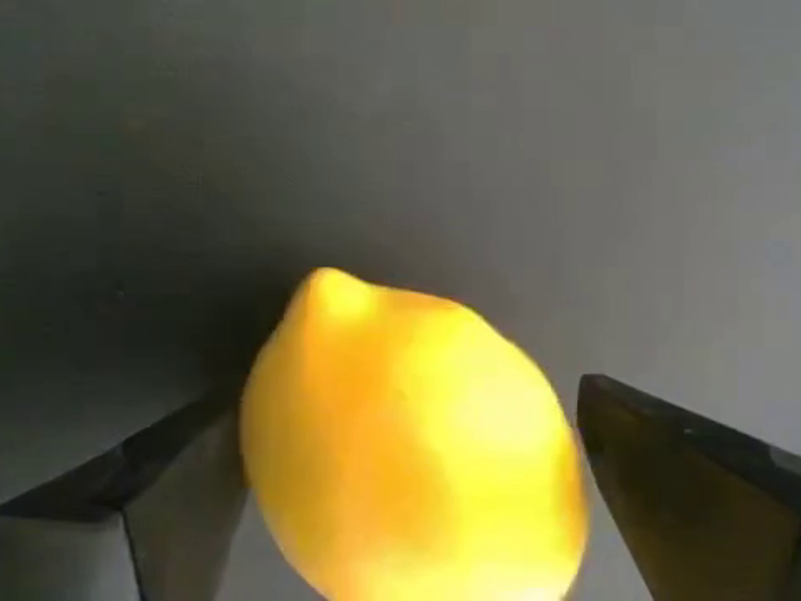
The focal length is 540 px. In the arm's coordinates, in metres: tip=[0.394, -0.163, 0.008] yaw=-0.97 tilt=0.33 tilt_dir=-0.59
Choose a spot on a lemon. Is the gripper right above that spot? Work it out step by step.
Lemon: at (406, 438)
Going straight down, the gripper lands at: (420, 395)
Error right in the image ≈ -0.014 m
Error up in the image ≈ 0.007 m (measured parallel to the ground, though from here the point appears below the landing spot)
Image right, in the arm's axes = (cos(yaw), sin(yaw)) = (cos(-0.97), sin(-0.97)) = (0.565, -0.825)
Image up, in the arm's axes = (-sin(yaw), cos(yaw)) = (0.825, 0.565)
Move = error right · image right + error up · image up = -0.014 · (0.565, -0.825) + 0.007 · (0.825, 0.565) = (-0.002, 0.016) m
New position = tip + move = (0.394, -0.163) + (-0.002, 0.016) = (0.392, -0.147) m
Distance to move = √((-0.002)² + 0.016²) = 0.016 m
Lined up (within 0.02 m)? 0.016 < 0.02, so yes
